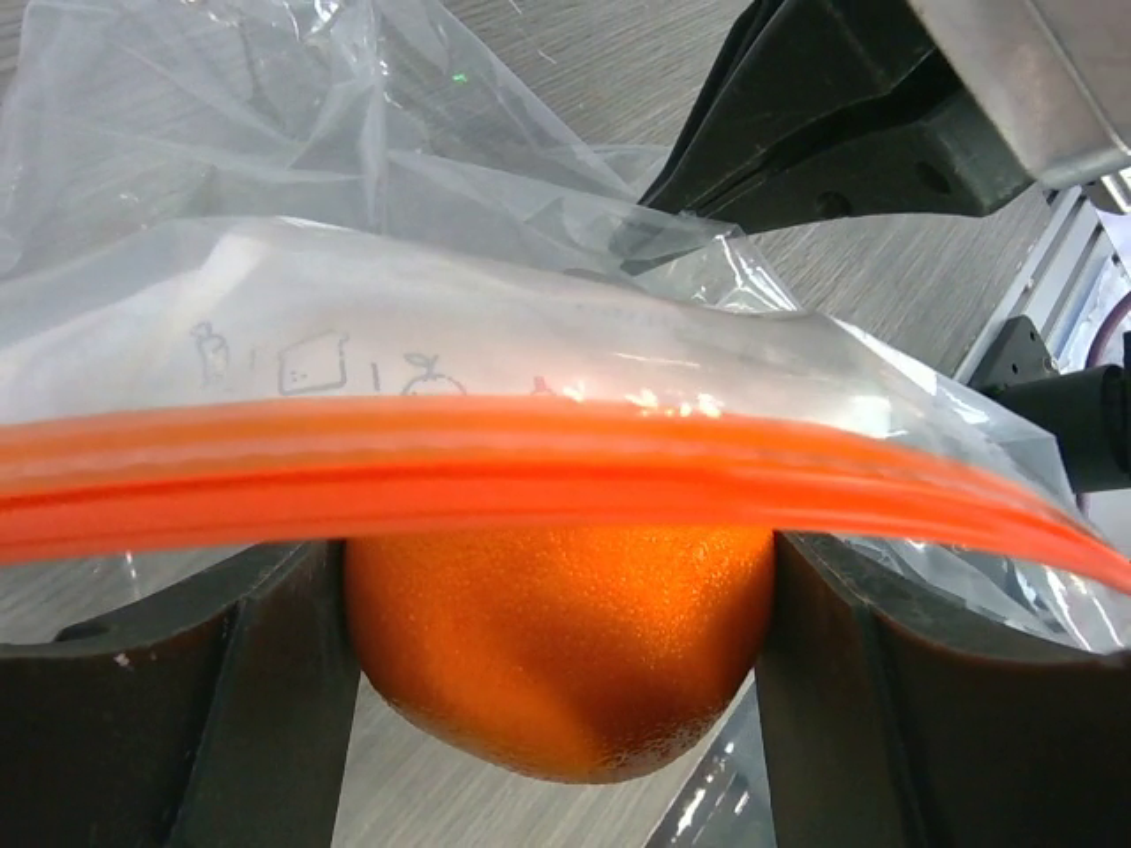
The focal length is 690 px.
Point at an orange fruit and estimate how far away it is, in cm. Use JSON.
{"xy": [575, 654], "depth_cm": 9.7}
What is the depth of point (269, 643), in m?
0.089
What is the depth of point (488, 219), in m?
0.240
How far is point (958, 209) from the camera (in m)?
0.124
